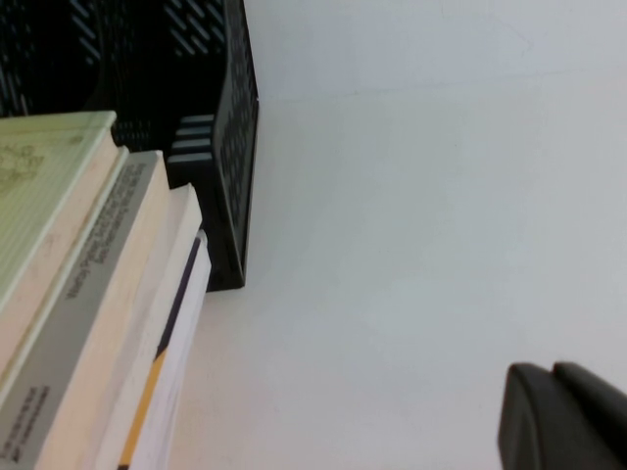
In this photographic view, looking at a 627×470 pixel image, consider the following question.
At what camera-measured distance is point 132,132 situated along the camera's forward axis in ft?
1.497

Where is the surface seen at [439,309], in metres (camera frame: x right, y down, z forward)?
(0.075, 0.037, 0.351)

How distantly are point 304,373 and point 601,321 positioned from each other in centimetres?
16.8

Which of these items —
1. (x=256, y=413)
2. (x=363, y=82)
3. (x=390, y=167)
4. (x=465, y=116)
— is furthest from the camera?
(x=363, y=82)

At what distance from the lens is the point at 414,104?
0.557m

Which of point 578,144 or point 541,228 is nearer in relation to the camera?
point 541,228

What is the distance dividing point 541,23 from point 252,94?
280mm

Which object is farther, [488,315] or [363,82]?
[363,82]

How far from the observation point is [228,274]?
375 millimetres

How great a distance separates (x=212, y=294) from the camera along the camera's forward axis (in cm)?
38.0

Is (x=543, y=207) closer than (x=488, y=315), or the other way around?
(x=488, y=315)

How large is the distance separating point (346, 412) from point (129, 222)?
0.143 m

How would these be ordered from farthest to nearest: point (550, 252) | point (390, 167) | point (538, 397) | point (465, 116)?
1. point (465, 116)
2. point (390, 167)
3. point (550, 252)
4. point (538, 397)

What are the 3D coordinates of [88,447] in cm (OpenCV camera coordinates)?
(-7.2, 6.5, 19.5)

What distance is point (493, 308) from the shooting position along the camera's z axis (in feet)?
1.141

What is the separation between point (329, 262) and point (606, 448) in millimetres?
311

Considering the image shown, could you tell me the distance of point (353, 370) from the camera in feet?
1.055

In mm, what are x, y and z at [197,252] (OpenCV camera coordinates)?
(-56, 2, 293)

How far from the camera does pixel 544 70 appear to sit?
1.932 ft

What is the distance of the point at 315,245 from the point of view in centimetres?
40.8

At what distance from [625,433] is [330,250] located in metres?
0.318

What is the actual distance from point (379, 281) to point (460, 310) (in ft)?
0.176

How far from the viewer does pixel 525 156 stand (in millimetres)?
472
